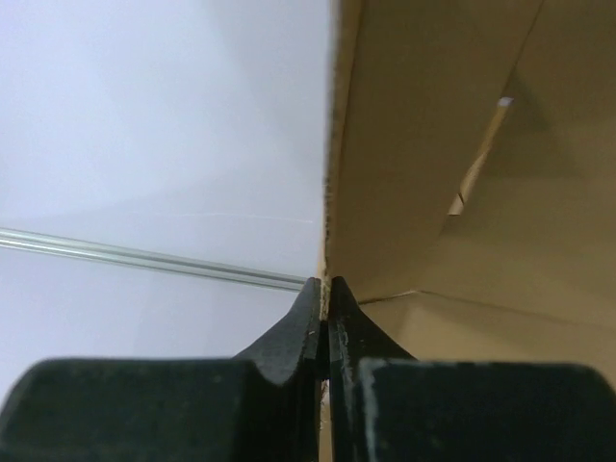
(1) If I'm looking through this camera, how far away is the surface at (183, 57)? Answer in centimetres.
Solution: 55.7 cm
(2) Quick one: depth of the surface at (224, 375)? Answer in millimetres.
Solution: 34 mm
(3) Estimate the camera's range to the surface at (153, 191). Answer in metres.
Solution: 0.784 m
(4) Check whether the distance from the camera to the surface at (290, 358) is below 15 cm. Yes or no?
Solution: yes
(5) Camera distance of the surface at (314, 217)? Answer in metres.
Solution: 0.815 m
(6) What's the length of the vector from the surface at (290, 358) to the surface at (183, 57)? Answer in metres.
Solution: 0.565 m
